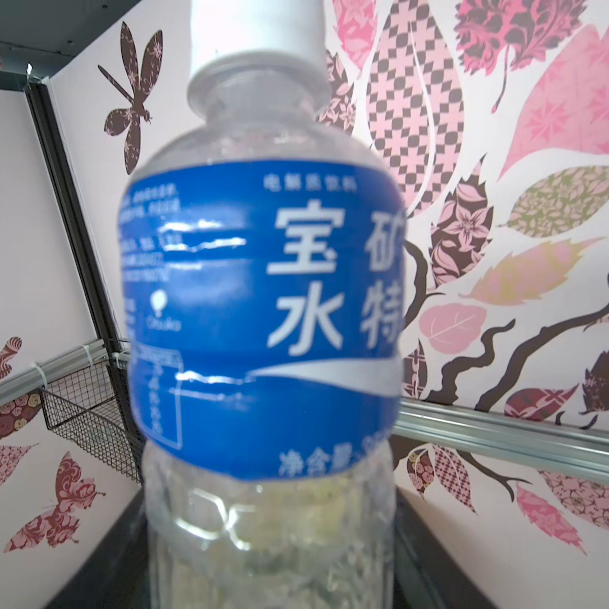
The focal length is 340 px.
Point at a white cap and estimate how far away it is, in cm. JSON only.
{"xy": [232, 26], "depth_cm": 6.5}
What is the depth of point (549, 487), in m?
0.363
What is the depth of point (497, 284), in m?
0.329
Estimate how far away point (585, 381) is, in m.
0.314
